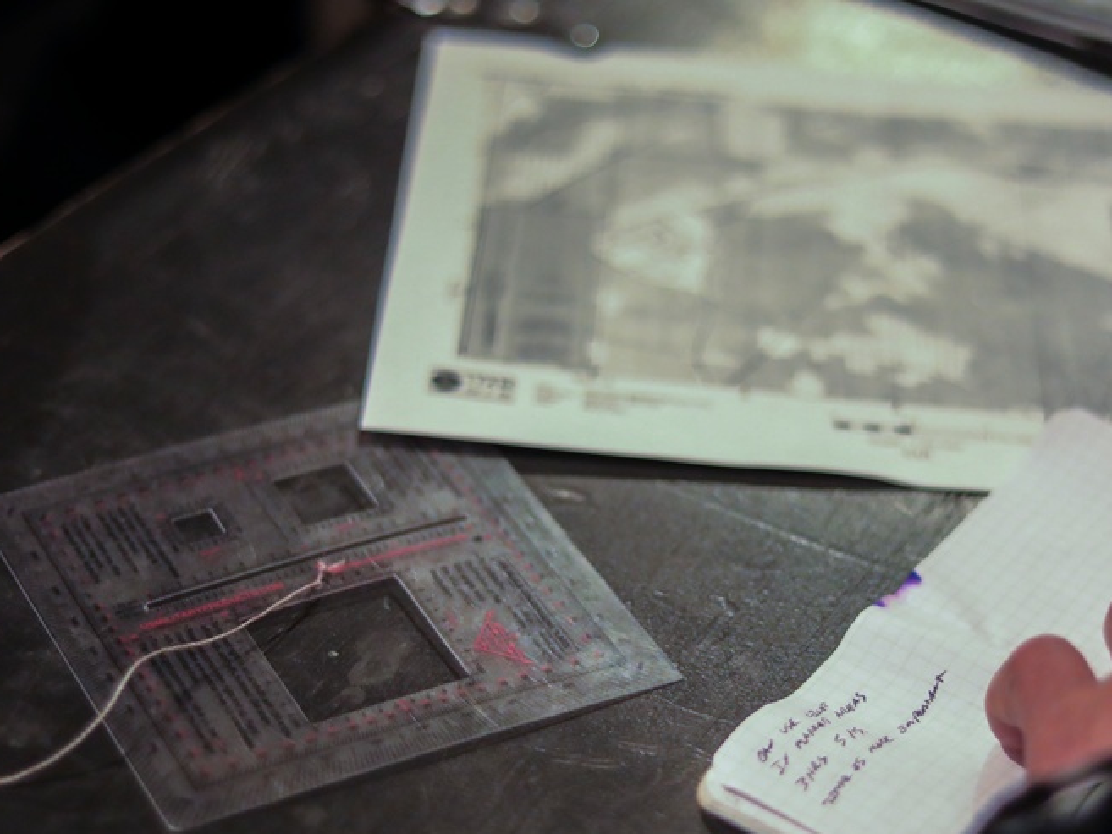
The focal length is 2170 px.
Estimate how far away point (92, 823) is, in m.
0.446
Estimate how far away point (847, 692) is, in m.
0.485
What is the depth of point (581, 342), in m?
0.571
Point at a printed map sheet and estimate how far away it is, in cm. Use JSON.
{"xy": [887, 278], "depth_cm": 59.9}
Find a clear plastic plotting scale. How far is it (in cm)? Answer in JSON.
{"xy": [339, 650], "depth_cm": 48.4}
